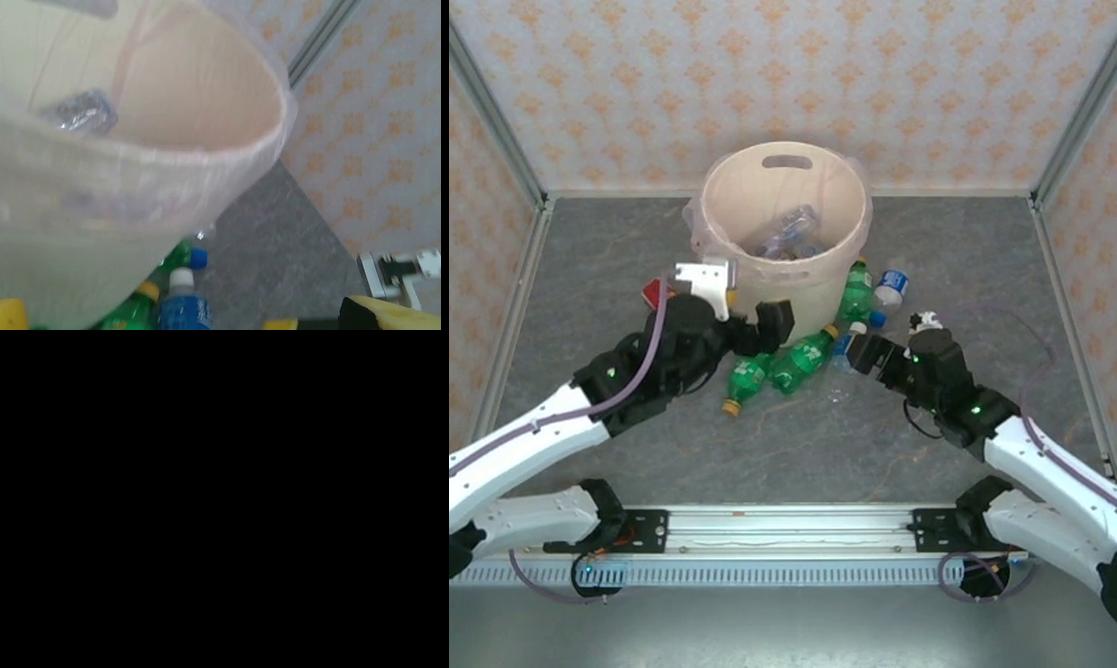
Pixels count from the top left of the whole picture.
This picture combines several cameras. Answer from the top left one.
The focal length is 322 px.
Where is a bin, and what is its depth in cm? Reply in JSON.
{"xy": [42, 220], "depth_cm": 14.8}
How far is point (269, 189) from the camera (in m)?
0.69
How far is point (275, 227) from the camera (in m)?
0.61
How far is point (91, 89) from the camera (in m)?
0.37
